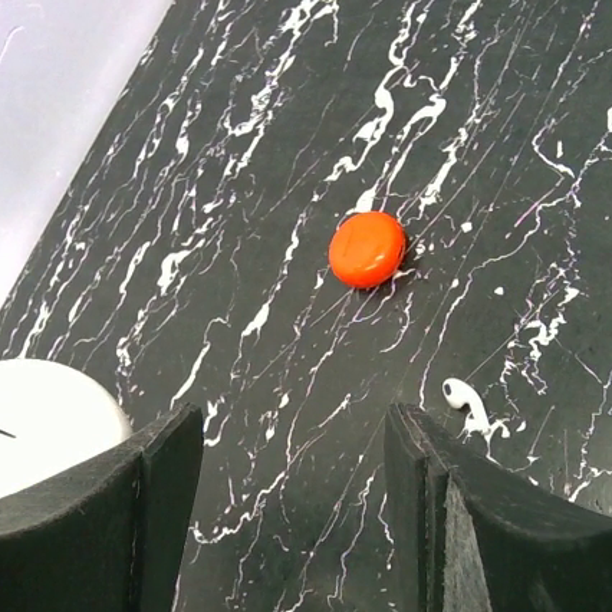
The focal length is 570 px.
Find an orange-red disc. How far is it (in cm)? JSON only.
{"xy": [365, 249], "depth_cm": 33.9}
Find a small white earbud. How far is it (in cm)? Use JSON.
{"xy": [473, 407], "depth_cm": 28.5}
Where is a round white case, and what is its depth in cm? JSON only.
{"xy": [28, 423], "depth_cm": 12.1}
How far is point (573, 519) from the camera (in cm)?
7.1
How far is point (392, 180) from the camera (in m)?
0.37
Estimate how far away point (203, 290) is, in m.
0.44
